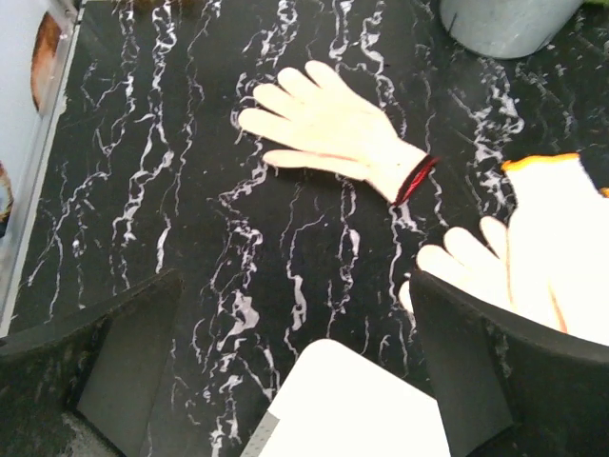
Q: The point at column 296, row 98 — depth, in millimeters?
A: 426mm
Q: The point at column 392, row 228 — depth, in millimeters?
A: 380mm
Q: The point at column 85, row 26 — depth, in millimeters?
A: 484mm
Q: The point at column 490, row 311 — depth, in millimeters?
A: 99mm
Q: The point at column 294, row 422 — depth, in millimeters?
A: 287mm
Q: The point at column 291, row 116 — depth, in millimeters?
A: 418mm
